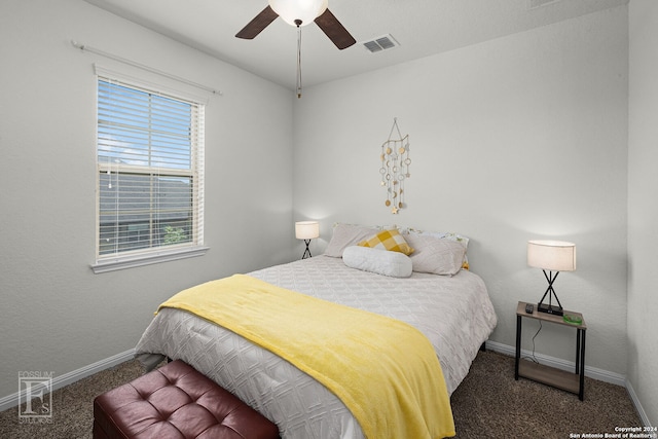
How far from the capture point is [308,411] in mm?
1121

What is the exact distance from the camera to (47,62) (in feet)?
6.65

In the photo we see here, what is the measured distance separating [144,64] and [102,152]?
0.82m

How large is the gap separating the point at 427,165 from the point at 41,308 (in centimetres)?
328

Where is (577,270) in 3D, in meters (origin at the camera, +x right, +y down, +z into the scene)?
(1.91, 0.40, 2.33)

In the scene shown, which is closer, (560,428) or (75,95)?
(560,428)

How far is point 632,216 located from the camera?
2045 millimetres

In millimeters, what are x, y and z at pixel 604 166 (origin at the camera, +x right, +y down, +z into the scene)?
(2017, -392, 2219)

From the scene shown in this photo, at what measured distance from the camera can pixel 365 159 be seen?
341 centimetres

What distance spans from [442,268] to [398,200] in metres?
0.93

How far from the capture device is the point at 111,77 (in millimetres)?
2322

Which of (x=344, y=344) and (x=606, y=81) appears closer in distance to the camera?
(x=344, y=344)

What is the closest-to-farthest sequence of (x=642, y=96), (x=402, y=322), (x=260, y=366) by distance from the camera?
(x=260, y=366) < (x=402, y=322) < (x=642, y=96)

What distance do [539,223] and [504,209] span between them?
0.91ft

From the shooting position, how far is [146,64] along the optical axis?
2.52 m

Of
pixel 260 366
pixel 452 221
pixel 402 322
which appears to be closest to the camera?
pixel 260 366

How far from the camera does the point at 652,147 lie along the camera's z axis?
67.6 inches

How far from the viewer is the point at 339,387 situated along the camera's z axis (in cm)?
109

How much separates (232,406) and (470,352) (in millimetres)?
1391

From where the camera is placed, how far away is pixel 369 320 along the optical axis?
1543mm

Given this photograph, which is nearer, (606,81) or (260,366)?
(260,366)

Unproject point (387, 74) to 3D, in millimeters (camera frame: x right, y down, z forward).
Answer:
(617, -1540, 3215)

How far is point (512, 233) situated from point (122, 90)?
3413mm
